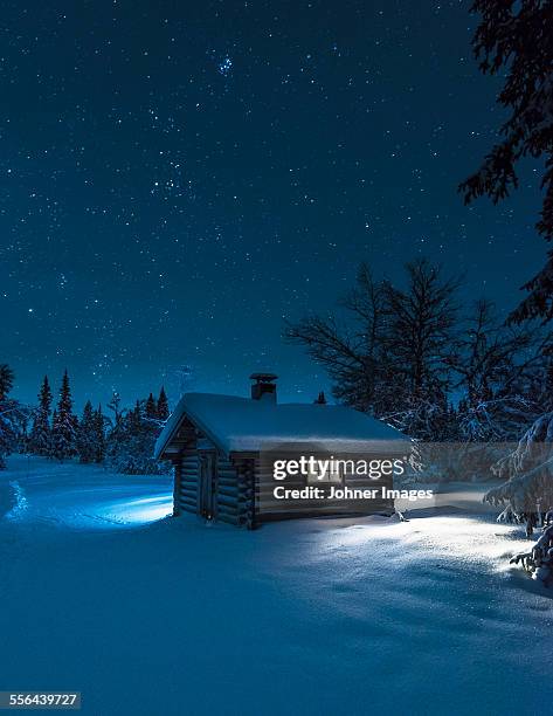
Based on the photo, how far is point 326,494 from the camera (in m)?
13.6

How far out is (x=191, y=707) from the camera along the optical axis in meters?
4.38

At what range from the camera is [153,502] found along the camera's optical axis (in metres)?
23.3

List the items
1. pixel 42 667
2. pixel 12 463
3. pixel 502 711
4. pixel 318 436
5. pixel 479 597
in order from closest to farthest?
pixel 502 711 → pixel 42 667 → pixel 479 597 → pixel 318 436 → pixel 12 463

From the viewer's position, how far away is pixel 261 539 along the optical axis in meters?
11.1

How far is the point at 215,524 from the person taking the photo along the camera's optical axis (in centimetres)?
1392

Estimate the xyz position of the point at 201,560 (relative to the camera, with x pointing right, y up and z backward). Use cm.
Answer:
(-150, -407, -956)

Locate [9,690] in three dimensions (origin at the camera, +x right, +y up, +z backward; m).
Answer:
(-2.63, -3.28, -4.70)

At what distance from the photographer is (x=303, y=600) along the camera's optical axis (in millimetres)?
6926

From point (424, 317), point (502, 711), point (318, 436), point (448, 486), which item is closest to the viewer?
point (502, 711)

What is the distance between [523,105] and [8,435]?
148ft

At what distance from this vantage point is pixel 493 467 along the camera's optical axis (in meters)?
7.77

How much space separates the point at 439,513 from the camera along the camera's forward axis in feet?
46.4

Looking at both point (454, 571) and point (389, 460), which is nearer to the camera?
point (454, 571)

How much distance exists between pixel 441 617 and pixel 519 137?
671 cm

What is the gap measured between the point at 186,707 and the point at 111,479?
1430 inches

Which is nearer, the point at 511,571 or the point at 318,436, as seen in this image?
the point at 511,571

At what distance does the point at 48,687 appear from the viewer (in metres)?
4.74

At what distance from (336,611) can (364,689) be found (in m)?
1.91

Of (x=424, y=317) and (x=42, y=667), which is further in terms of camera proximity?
(x=424, y=317)

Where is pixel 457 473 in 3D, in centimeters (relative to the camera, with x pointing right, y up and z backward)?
(867, -551, -2281)

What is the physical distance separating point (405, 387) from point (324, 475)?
1421cm

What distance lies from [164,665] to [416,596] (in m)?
3.72
